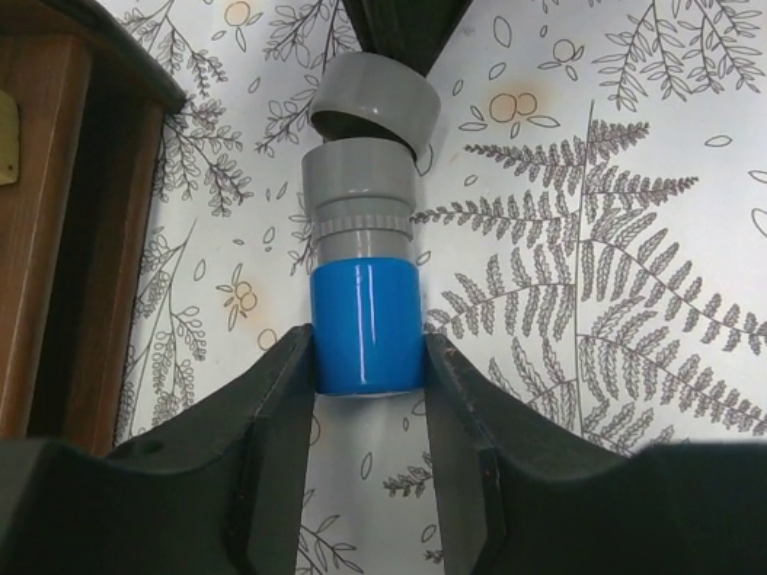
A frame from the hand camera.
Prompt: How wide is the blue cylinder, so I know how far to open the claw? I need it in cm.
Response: 2.6

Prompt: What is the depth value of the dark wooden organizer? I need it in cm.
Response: 13.7

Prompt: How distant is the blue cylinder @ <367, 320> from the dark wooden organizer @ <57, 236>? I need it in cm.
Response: 7.8

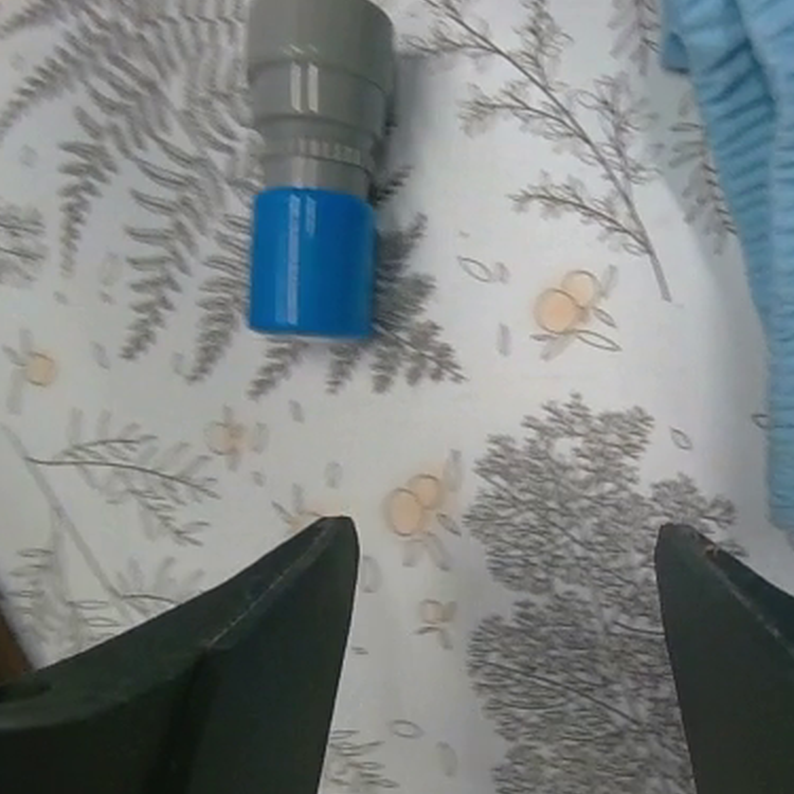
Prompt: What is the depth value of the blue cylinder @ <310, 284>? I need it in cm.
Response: 17.9

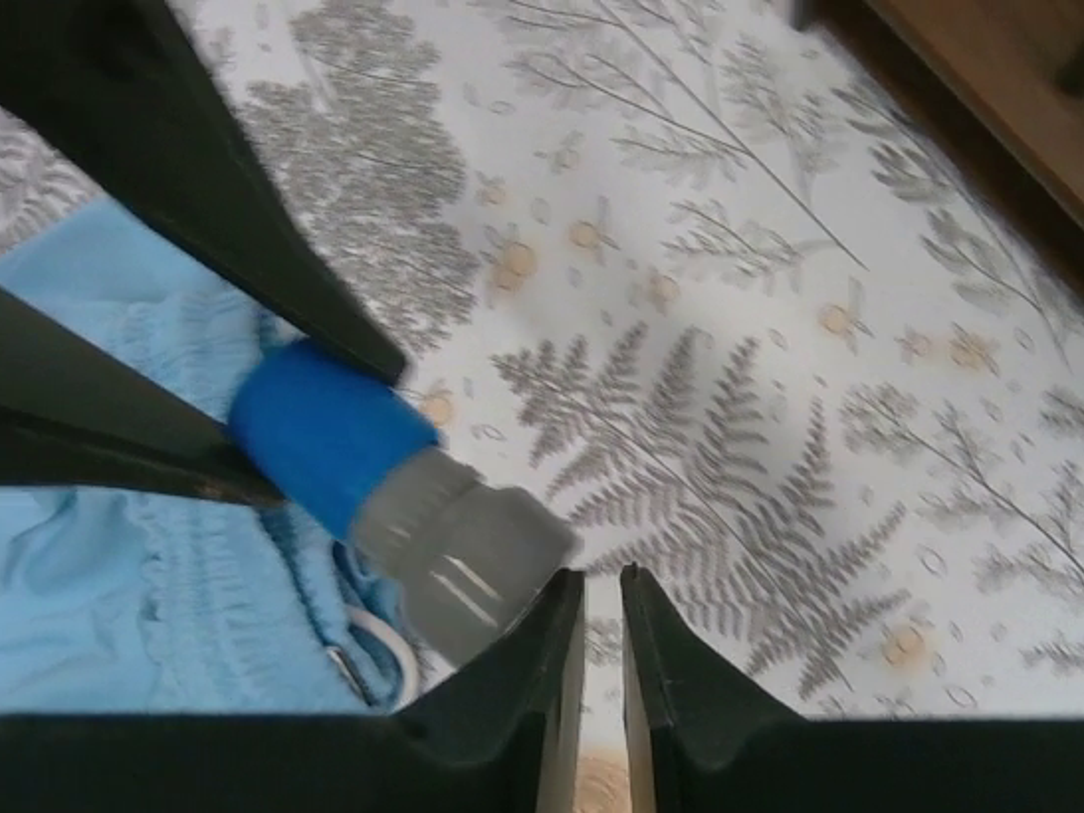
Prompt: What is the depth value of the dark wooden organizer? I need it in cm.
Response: 19.7

